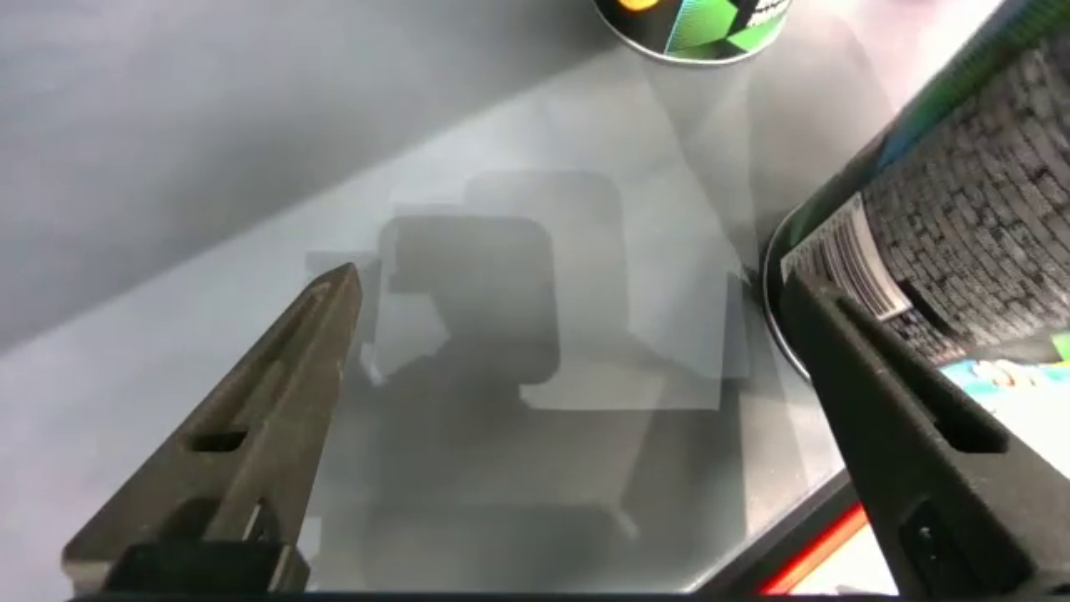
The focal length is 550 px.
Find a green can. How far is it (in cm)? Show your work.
Pixel: (699, 32)
Opposite edges: (616, 32), (778, 32)
Size in the image = 778 - 616 = 162 px
Actual size ≈ 5.2 cm
Distance from the camera = focal length · actual size / size in the image = 550 · 5.2 / 162 = 17.7 cm
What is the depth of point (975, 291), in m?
0.095
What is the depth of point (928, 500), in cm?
7.8
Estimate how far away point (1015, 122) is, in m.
0.081
